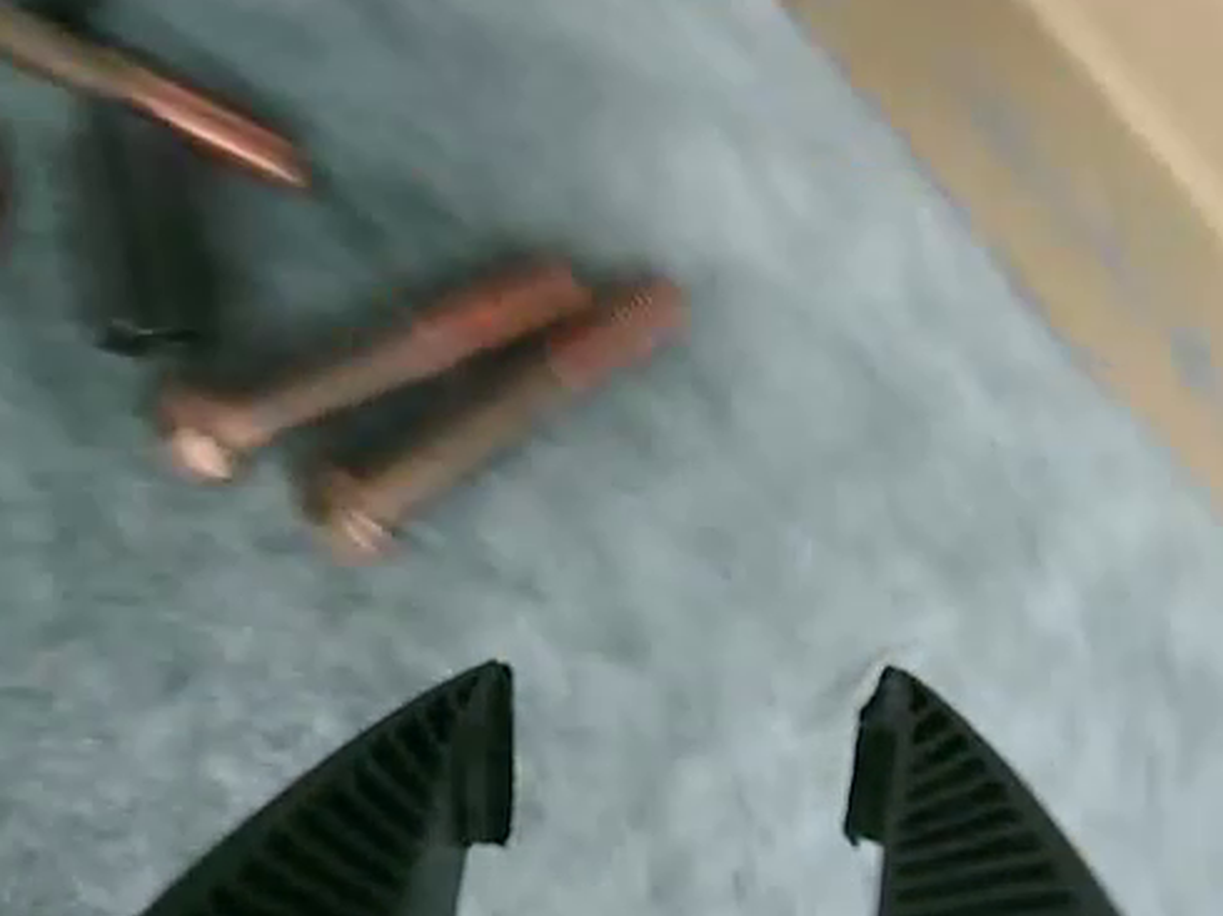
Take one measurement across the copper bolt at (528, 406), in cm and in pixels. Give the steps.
Actual size ≈ 7.2 cm
Edges: (320, 531), (685, 314)
Size in pixels = √((685 - 320)² + (531 - 314)²) = 425 px
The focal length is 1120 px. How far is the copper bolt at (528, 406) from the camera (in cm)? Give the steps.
Depth = focal length · actual size / size in pixels = 1120 · 7.2 / 425 = 19.0 cm
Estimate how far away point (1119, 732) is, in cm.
20.4
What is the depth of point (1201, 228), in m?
0.162
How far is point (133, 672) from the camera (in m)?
0.183
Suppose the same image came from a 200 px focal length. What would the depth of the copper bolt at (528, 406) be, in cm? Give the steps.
Depth = focal length · actual size / size in pixels = 200 · 7.2 / 425 = 3.4 cm
